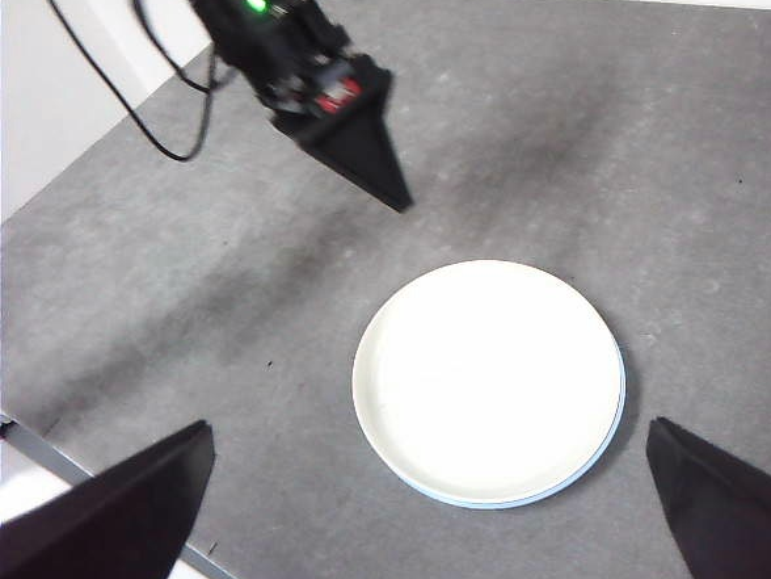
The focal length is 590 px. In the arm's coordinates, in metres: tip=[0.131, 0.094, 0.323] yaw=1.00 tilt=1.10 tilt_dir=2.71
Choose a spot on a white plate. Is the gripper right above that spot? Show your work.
White plate: at (484, 377)
Going straight down, the gripper lands: below the picture
Error right in the picture ≈ -0.031 m
Error up in the picture ≈ 0.202 m
Picture right, in the arm's axes = (cos(yaw), sin(yaw)) = (cos(1.00), sin(1.00)) = (0.540, 0.841)
Picture up, in the arm's axes = (-sin(yaw), cos(yaw)) = (-0.841, 0.540)
Move = error right × picture right + error up × picture up = -0.031 × (0.540, 0.841) + 0.202 × (-0.841, 0.540) = (-0.187, 0.083) m
Target = tip + move = (0.131, 0.094) + (-0.187, 0.083) = (-0.056, 0.177) m
Length of the move = √((-0.187)² + 0.083²) = 0.205 m
Lined up (within 0.02 m)? 0.205 ≥ 0.02, so no
